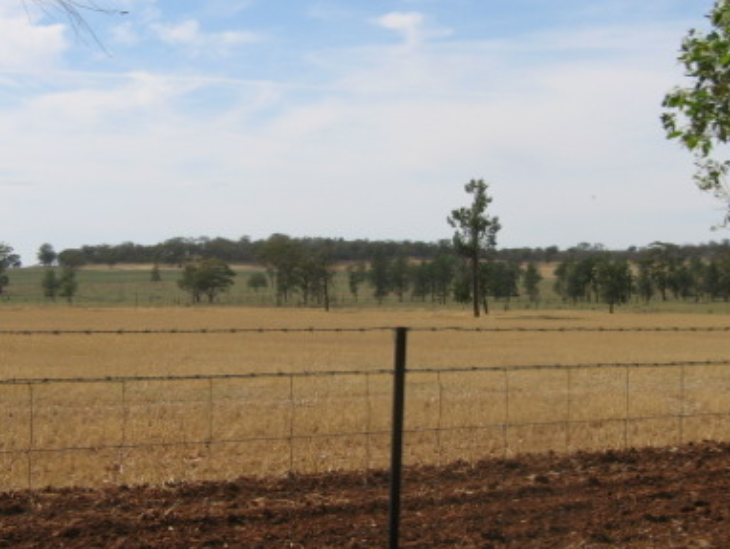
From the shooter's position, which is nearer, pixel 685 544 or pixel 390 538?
pixel 390 538

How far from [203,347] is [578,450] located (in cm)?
3834

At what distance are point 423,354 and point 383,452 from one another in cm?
3091

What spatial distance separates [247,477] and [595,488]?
3922mm

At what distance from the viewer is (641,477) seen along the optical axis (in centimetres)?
1293

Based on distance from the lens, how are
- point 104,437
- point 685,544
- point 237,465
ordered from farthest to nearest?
point 104,437 → point 237,465 → point 685,544

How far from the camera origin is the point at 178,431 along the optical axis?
19.0 meters

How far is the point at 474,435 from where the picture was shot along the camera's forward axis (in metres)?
18.2

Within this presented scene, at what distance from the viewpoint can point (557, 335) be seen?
69.8m

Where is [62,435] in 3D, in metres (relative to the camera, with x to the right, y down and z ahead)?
(-5.03, 2.67, 18.08)

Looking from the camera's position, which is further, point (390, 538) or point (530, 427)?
point (530, 427)

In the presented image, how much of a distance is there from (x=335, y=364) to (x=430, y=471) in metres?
27.7

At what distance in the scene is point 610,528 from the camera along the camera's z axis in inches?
404

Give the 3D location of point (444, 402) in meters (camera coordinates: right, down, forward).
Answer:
(1.73, 2.81, 24.24)

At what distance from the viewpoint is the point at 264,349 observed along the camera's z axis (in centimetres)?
5264

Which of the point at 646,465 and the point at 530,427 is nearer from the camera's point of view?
the point at 646,465

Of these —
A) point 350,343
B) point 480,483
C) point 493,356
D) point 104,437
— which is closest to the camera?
point 480,483

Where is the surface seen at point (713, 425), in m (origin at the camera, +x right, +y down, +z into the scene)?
(6.19, 2.69, 19.85)

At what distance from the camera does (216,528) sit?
9.83 metres

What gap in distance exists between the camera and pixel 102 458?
15.7m

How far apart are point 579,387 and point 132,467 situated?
53.6 ft

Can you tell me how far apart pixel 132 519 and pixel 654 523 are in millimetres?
4901

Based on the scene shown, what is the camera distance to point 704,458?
14588 mm
